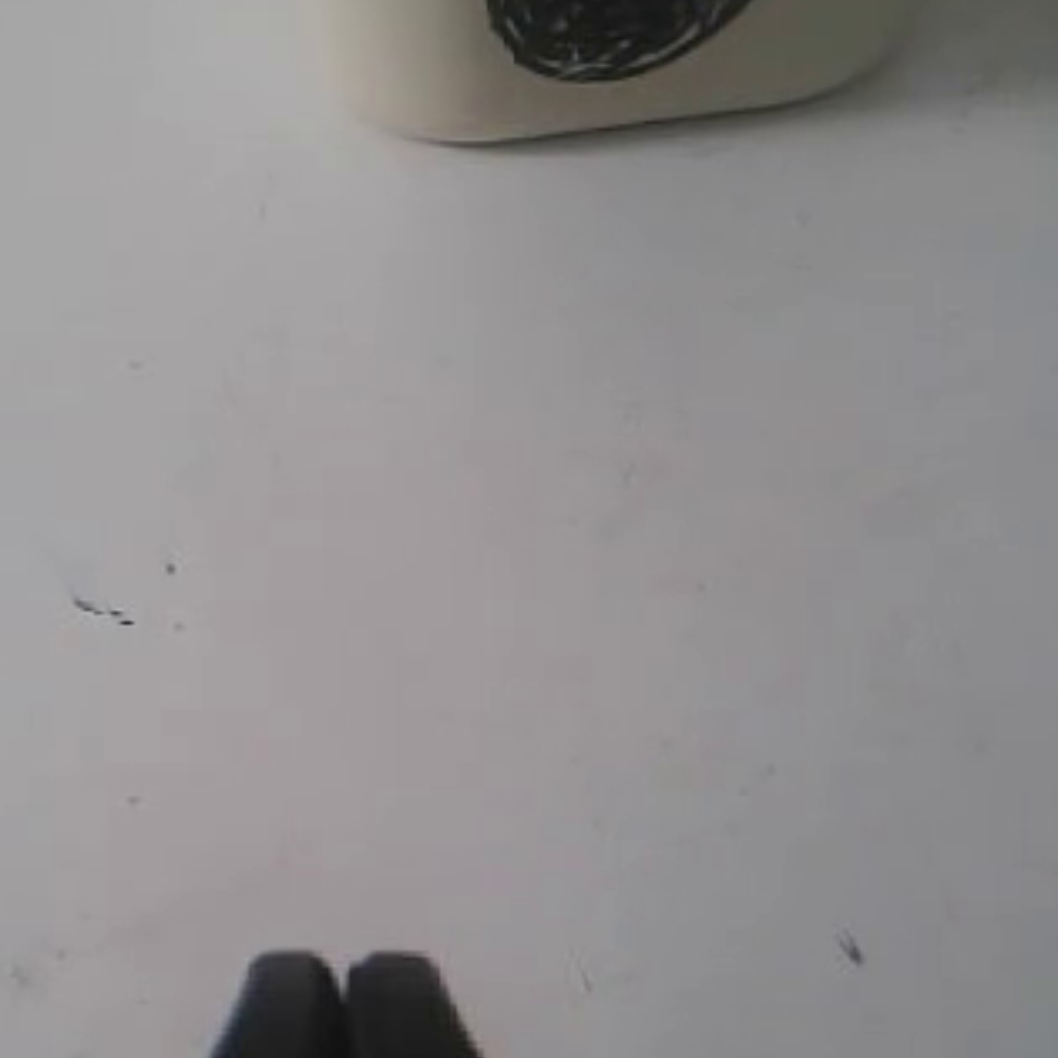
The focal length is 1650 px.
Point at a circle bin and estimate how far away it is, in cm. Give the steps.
Location: (606, 21)
Edges: (324, 21), (901, 21)
Apparent size = 901 - 324 = 577 px
Real size ≈ 12.4 cm
Distance from the camera = focal length × real size / apparent size = 1650 × 12.4 / 577 = 35.5 cm
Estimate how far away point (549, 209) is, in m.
0.377
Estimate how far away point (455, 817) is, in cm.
28.4
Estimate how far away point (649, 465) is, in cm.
32.9
